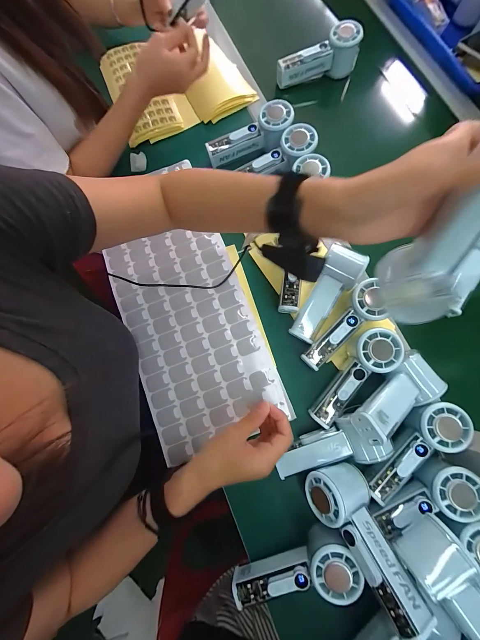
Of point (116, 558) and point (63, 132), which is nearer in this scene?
point (116, 558)

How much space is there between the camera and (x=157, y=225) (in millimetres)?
317

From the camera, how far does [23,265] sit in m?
0.22

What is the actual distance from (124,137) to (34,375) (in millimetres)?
448

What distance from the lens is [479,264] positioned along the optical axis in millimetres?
389

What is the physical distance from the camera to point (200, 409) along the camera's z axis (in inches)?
15.05

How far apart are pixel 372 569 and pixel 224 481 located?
0.18m

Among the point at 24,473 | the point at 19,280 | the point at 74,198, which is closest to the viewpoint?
the point at 24,473

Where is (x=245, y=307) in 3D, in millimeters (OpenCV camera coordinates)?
(9, -19, 410)

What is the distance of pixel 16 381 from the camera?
204 millimetres

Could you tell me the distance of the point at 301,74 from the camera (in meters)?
0.50

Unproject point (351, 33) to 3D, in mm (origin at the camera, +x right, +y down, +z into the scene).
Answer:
(199, -511, 462)

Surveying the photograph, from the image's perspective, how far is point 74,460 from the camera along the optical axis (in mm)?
219

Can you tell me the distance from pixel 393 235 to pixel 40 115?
19.56 inches

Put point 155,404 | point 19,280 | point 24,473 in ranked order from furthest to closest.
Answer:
1. point 155,404
2. point 19,280
3. point 24,473

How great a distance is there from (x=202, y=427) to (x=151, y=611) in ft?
3.50

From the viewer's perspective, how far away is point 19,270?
0.728 feet

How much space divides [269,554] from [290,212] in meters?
0.42

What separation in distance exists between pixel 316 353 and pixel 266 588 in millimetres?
288

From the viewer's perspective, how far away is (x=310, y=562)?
1.004 feet

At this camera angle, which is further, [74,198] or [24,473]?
[74,198]

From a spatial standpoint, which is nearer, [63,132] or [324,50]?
[63,132]

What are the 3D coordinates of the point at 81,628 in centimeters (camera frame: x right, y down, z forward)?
(-56.1, 109.4, 91.8)
